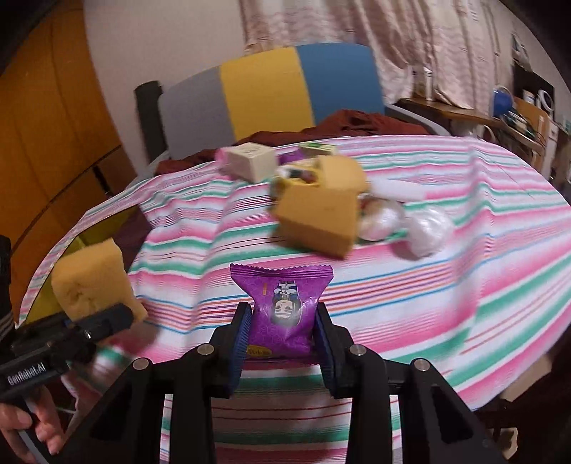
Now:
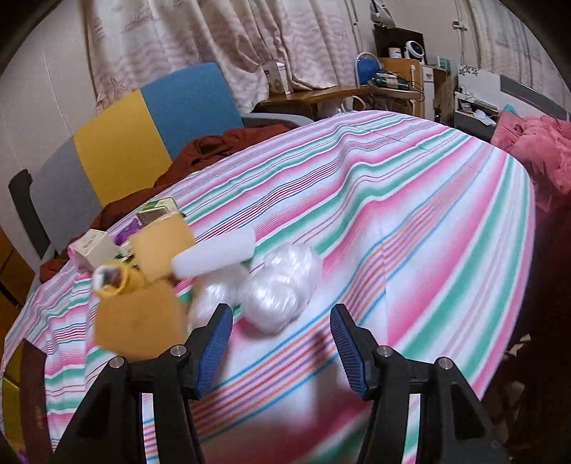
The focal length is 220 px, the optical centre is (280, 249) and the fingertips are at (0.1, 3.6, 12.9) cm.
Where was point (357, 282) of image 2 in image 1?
[470, 252]
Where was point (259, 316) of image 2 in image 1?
[422, 235]
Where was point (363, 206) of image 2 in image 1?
[482, 210]
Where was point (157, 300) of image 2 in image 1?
[347, 201]
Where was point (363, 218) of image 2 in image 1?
[481, 218]
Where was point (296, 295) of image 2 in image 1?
[442, 236]
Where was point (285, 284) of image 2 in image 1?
[439, 226]
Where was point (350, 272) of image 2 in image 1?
[467, 245]
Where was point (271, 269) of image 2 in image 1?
[430, 214]
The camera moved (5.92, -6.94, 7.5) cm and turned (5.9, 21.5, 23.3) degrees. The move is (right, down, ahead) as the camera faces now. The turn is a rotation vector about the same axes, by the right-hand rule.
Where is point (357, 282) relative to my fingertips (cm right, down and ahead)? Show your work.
In image 1: (470, 252)
Lens distortion: too large to triangulate
Estimated depth ≈ 15.7 cm
Right of the camera ≈ 5.8 cm
Down from the camera ≈ 2.5 cm
Offset = (right, down, depth) − fingertips = (5.8, 2.5, 15.7) − (0.1, 3.6, 12.9) = (5.7, -1.1, 2.8) cm
Is that point where the fingertips would close? no
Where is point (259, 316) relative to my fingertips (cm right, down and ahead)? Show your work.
In image 1: (422, 235)
Lens distortion: too large to triangulate
Estimated depth ≈ 13.4 cm
Right of the camera = (x − centre x) × depth ÷ focal length = (259 − 280) × 13.4 ÷ 220 = -1.3 cm
Down from the camera = (y − centre y) × depth ÷ focal length = (316 − 249) × 13.4 ÷ 220 = 4.1 cm
Offset = (right, down, depth) − fingertips = (-1.3, 4.1, 13.4) − (0.1, 3.6, 12.9) = (-1.4, 0.5, 0.5) cm
Is that point where the fingertips would close? yes
